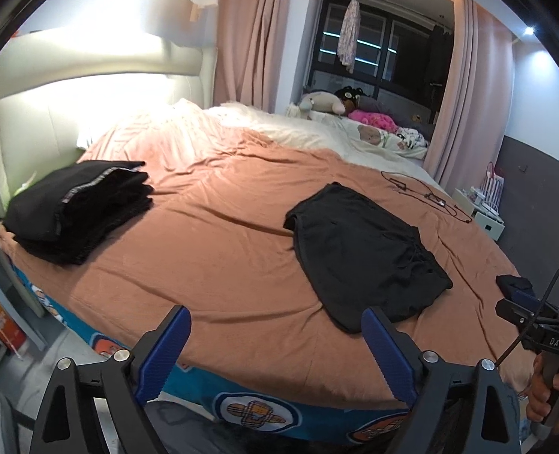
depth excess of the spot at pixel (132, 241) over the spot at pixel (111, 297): 104 mm.
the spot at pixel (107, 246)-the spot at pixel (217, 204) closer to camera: The spot at pixel (107, 246).
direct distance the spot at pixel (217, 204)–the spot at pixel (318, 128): 997 mm.
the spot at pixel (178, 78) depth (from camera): 1141 mm.
